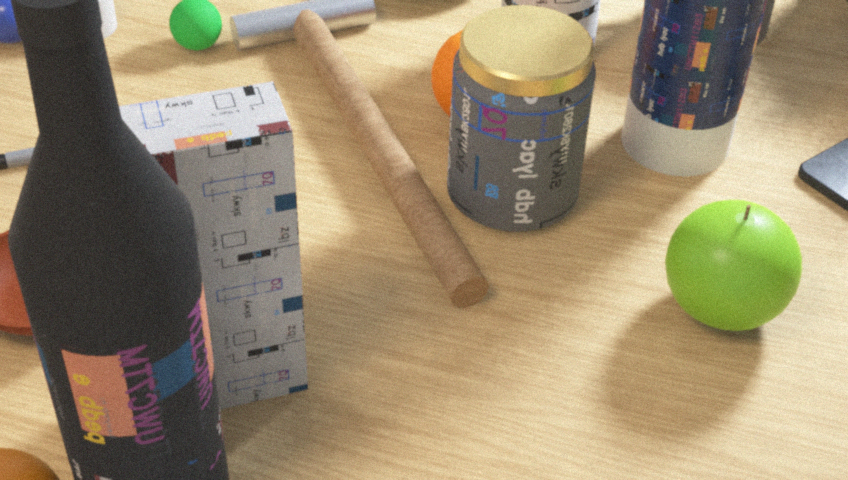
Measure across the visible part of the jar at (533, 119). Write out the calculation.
True size ≈ 8.6 cm
Endpoints: (450, 112), (588, 124)
Size in the image = √((588 - 450)² + (124 - 112)²) = 139 px
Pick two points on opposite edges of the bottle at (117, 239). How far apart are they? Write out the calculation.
True size ≈ 7.4 cm
Endpoints: (11, 255), (194, 229)
Size in the image = √((194 - 11)² + (255 - 229)²) = 185 px
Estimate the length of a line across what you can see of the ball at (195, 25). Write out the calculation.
True size ≈ 3.8 cm
Endpoints: (169, 25), (221, 25)
Size in the image = 221 - 169 = 52 px
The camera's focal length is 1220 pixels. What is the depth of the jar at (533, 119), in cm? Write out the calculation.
Distance = focal length · true size / size in the image = 1220 · 8.6 / 139 = 75.5 cm
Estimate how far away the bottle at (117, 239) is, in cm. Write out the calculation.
Distance = focal length · true size / size in the image = 1220 · 7.4 / 185 = 48.8 cm
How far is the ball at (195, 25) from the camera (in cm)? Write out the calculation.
Distance = focal length · true size / size in the image = 1220 · 3.8 / 52 = 89.2 cm
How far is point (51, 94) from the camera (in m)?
0.45
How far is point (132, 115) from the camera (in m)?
0.57
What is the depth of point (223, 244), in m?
0.60
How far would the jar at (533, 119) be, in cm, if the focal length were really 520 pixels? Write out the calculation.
Distance = focal length · true size / size in the image = 520 · 8.6 / 139 = 32.2 cm
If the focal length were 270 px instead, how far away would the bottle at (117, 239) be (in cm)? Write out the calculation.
Distance = focal length · true size / size in the image = 270 · 7.4 / 185 = 10.8 cm
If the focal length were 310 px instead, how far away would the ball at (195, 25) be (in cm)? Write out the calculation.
Distance = focal length · true size / size in the image = 310 · 3.8 / 52 = 22.7 cm
